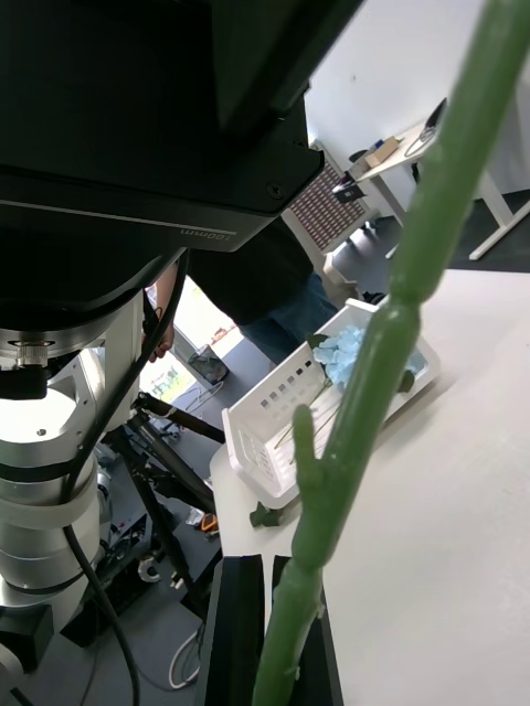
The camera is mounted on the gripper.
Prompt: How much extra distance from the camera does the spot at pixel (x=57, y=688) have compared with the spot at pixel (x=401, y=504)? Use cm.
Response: About 164 cm.

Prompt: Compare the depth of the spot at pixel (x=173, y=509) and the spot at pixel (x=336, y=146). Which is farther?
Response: The spot at pixel (x=336, y=146).

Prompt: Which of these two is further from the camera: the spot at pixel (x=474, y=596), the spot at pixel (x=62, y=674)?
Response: The spot at pixel (x=62, y=674).

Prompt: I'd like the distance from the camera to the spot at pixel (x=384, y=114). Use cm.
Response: About 316 cm.

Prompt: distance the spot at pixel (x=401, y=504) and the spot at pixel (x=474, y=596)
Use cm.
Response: About 15 cm.

